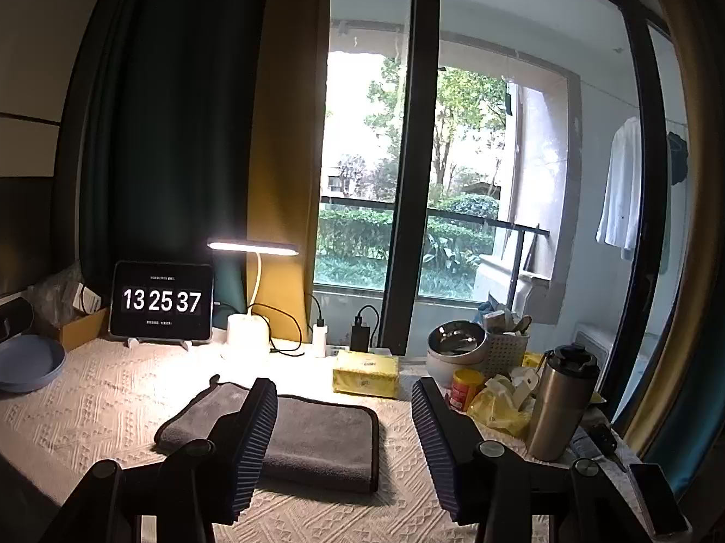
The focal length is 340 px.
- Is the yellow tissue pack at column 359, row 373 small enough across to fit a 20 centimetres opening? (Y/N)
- Y.
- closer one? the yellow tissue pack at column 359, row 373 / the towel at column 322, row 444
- The towel.
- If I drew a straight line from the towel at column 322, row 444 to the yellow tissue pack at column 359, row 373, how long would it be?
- Approximately 7.1 inches.
